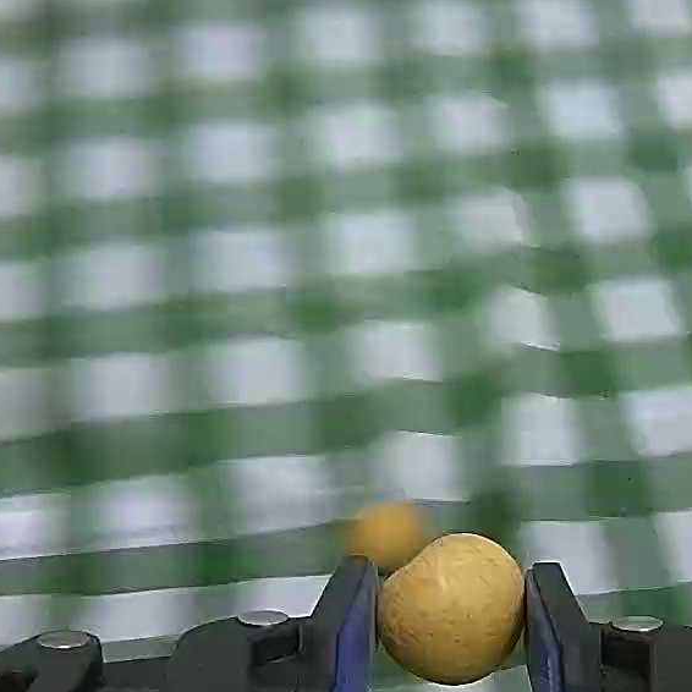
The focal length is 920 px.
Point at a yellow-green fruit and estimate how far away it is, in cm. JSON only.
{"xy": [451, 605], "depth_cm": 13.3}
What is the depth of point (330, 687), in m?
0.096
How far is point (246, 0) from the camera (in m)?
0.456
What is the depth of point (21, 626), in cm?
32.0
